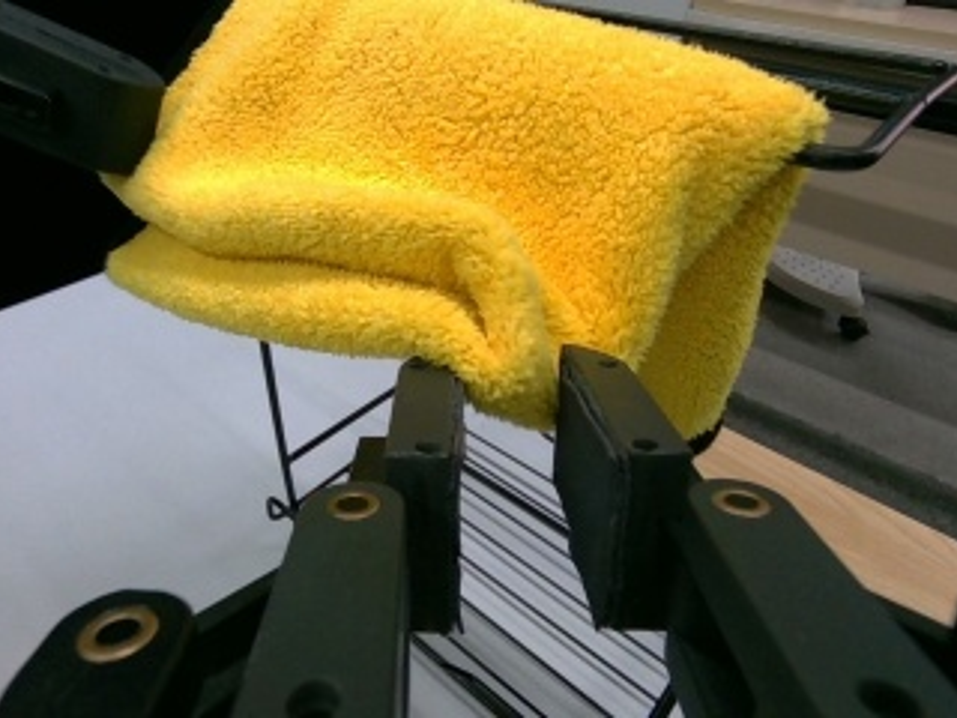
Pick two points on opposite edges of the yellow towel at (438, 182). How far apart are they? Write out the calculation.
Real size ≈ 13.3 cm
Edges: (169, 97), (762, 284)
Size in the image = √((762 - 169)² + (284 - 97)²) = 622 px
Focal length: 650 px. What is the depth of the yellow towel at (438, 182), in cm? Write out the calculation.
Depth = focal length · real size / size in the image = 650 · 13.3 / 622 = 13.9 cm
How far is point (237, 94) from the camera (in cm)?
14.3
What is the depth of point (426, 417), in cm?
8.4
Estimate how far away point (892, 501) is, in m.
1.228
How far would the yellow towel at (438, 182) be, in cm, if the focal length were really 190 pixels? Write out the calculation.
Depth = focal length · real size / size in the image = 190 · 13.3 / 622 = 4.1 cm
